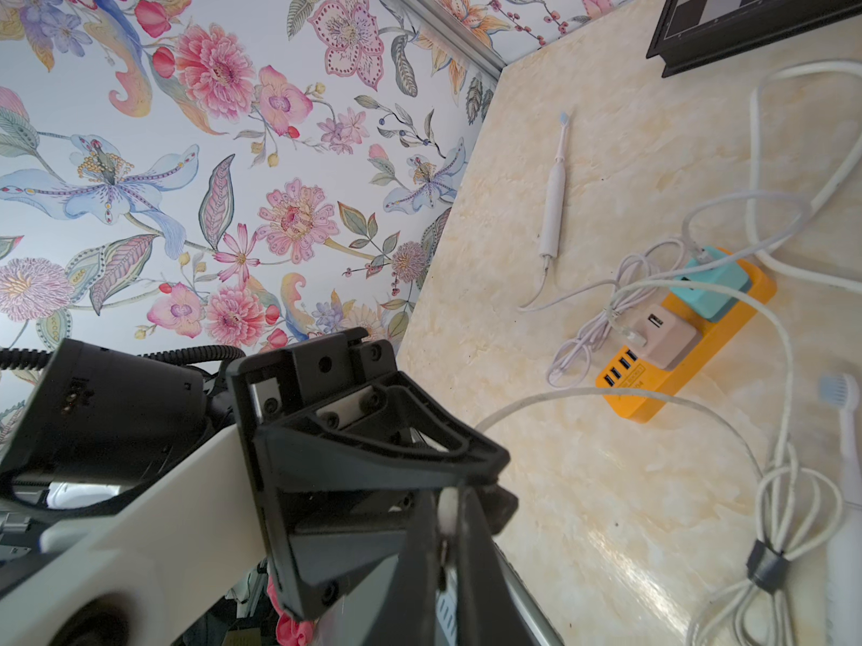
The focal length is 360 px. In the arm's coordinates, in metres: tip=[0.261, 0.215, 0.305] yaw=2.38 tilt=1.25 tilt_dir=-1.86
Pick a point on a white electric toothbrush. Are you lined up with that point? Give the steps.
White electric toothbrush: at (852, 537)
Going straight down, the gripper lands at: (798, 538)
Gap right in the image ≈ 0.029 m
Gap up in the image ≈ 0.000 m
Image right, in the arm's axes = (cos(yaw), sin(yaw)) = (cos(2.38), sin(2.38)) = (-0.724, 0.690)
Image up, in the arm's axes = (-sin(yaw), cos(yaw)) = (-0.690, -0.724)
Move = gap right × image right + gap up × image up = 0.029 × (-0.724, 0.690) + 0.000 × (-0.690, -0.724) = (-0.021, 0.020) m
Goal = tip + move = (0.261, 0.215) + (-0.021, 0.020) = (0.240, 0.235) m
Length of the move = √((-0.021)² + 0.020²) = 0.029 m
Lined up (within 0.02 m)? 0.029 ≥ 0.02, so no
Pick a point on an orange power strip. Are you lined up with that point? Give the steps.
Orange power strip: at (701, 353)
Going straight down, the gripper lands at: (798, 538)
Gap right in the image ≈ -0.009 m
Gap up in the image ≈ 0.124 m
Image right, in the arm's axes = (cos(yaw), sin(yaw)) = (cos(2.38), sin(2.38)) = (-0.724, 0.690)
Image up, in the arm's axes = (-sin(yaw), cos(yaw)) = (-0.690, -0.724)
Move = gap right × image right + gap up × image up = -0.009 × (-0.724, 0.690) + 0.124 × (-0.690, -0.724) = (-0.079, -0.096) m
Goal = tip + move = (0.261, 0.215) + (-0.079, -0.096) = (0.182, 0.119) m
Length of the move = √((-0.079)² + (-0.096)²) = 0.124 m
Lined up (within 0.02 m)? 0.124 ≥ 0.02, so no
